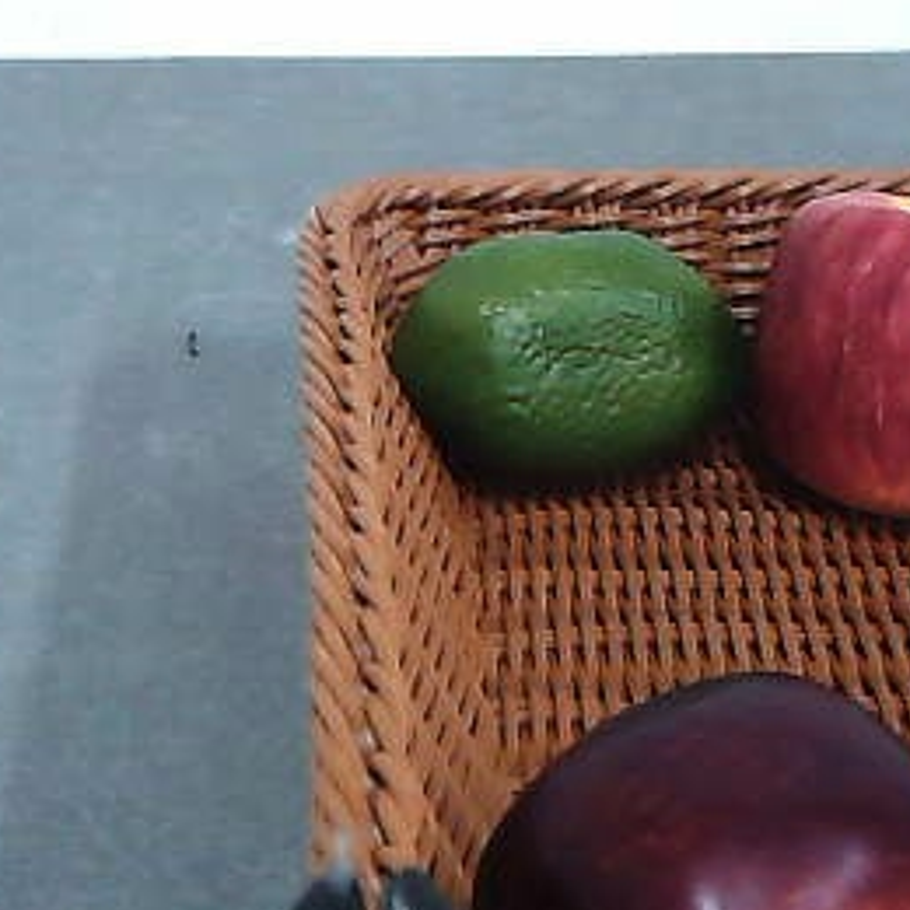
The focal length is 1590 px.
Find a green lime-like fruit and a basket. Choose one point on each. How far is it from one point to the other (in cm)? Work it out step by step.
Green lime-like fruit: pixel (554, 351), depth ≈ 35.0 cm
Basket: pixel (484, 621), depth ≈ 33.4 cm
Offset across the image ≈ 6.1 cm
Depth offset = 35.0 - 33.4 = 1.6 cm
Total distance = sqrt(offset across the image^2 + depth offset^2) = sqrt(6.1^2 + 1.6^2) = 6.3 cm
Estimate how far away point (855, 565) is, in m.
0.360
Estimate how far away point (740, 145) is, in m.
0.627
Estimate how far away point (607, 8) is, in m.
0.719
